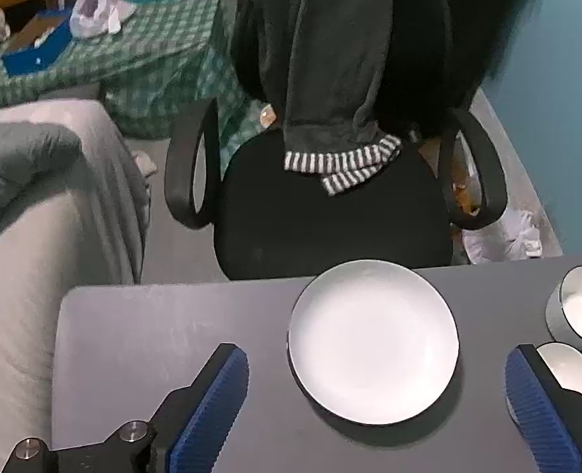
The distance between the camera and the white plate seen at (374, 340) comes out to 421 mm.
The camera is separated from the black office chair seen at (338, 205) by 799 mm.
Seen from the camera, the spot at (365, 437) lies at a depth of 374 mm.
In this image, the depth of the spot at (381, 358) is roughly 412 mm.
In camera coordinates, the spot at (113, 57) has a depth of 1258 mm.
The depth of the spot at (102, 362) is 408 mm.
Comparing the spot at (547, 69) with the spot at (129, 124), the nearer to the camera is the spot at (547, 69).
